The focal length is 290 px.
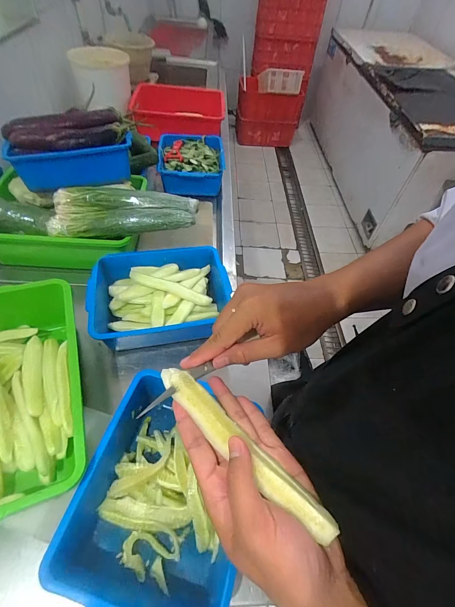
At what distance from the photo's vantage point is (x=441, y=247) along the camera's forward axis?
0.26 m

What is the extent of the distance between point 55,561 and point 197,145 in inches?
46.16

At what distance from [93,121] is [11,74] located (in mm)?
738

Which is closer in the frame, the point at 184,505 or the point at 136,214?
the point at 184,505

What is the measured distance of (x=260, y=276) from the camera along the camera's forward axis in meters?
2.02

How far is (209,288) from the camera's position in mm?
773

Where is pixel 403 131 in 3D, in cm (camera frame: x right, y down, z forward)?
(112.9, -110.5, 187.1)

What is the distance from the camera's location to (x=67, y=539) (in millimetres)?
383

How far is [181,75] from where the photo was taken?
1.98 meters

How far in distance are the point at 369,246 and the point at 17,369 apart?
2.26m

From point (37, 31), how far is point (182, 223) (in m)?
0.98

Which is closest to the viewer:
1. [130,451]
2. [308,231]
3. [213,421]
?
[213,421]

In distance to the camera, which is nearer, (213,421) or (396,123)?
(213,421)

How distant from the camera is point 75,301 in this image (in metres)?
0.74

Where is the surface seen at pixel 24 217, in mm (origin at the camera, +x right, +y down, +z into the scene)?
(-500, -212, 718)

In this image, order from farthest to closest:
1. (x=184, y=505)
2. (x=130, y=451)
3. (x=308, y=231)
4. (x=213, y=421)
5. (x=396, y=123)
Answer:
(x=308, y=231) > (x=396, y=123) > (x=130, y=451) > (x=184, y=505) > (x=213, y=421)

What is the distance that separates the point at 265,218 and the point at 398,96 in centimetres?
112.9

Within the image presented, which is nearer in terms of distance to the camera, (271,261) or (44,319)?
(44,319)

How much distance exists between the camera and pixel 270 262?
2106mm

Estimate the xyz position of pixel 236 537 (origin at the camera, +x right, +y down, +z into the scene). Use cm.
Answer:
(0.7, 17.0, 21.2)

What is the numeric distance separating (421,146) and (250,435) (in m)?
1.88

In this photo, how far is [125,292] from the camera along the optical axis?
68.5 cm

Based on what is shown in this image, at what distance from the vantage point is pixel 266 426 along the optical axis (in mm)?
283
